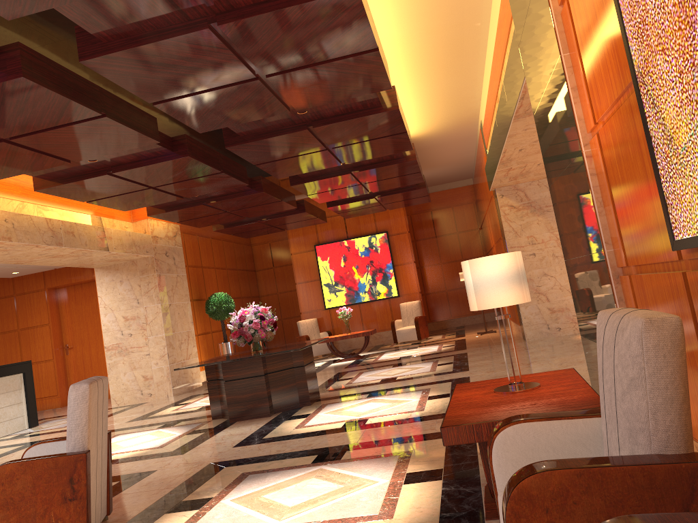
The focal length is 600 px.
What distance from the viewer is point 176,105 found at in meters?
5.73

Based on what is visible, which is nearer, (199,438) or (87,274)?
(199,438)

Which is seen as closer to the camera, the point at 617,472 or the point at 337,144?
the point at 617,472

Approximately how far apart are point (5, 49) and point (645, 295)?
15.7 feet

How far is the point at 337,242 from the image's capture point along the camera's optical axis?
52.3 ft

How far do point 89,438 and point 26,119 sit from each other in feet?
10.6

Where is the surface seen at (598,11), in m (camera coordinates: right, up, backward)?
(1.20, 1.09, -2.91)

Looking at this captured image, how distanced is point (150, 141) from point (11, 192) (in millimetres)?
3441

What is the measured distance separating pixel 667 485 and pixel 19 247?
887 centimetres

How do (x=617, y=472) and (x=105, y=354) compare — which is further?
(x=105, y=354)

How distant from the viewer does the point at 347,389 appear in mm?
8324

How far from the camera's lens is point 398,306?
51.1 ft

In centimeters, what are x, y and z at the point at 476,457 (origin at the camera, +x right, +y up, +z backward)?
(85, -147, -403)

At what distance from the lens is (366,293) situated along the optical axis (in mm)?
15698

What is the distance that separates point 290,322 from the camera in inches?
721

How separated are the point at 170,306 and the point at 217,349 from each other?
2.97 metres

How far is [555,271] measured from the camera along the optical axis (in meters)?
10.5

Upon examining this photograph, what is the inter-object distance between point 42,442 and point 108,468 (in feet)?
1.50

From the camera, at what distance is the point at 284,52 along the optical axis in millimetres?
5002

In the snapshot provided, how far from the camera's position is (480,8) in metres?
6.84

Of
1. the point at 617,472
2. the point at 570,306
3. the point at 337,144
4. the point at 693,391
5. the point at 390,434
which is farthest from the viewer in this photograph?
the point at 570,306

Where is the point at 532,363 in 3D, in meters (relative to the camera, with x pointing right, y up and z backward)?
(2.35, -1.63, -7.76)

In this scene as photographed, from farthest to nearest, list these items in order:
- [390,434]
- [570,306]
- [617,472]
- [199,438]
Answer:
[570,306] > [199,438] > [390,434] > [617,472]
